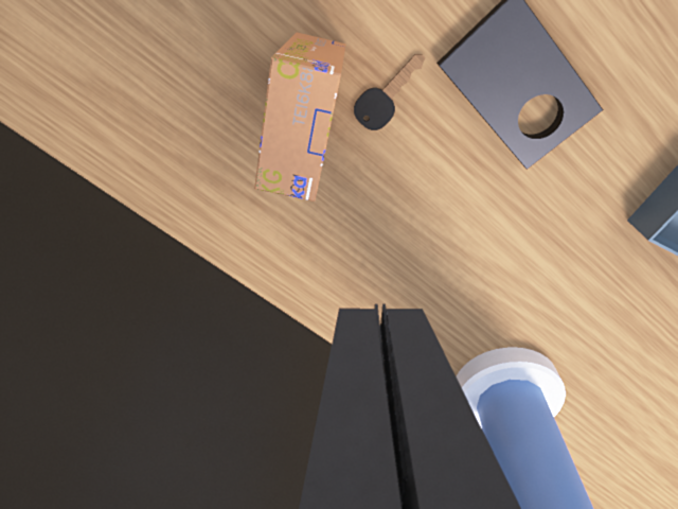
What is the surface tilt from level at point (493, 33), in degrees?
0 degrees

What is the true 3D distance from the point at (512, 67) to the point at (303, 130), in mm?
141 millimeters

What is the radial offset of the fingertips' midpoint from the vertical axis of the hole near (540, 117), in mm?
107 millimeters

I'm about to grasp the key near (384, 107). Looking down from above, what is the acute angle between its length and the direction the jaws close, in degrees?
49 degrees

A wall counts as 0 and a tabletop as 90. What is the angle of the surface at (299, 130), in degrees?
90 degrees

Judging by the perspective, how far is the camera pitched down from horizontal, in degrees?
59 degrees

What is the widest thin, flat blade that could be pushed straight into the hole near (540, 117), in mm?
27 millimeters

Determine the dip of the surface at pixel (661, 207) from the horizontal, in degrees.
90 degrees

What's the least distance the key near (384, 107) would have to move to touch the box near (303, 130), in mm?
13 millimeters

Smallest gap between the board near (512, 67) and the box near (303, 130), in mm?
55 millimeters

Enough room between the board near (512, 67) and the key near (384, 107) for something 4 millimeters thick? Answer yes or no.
Yes

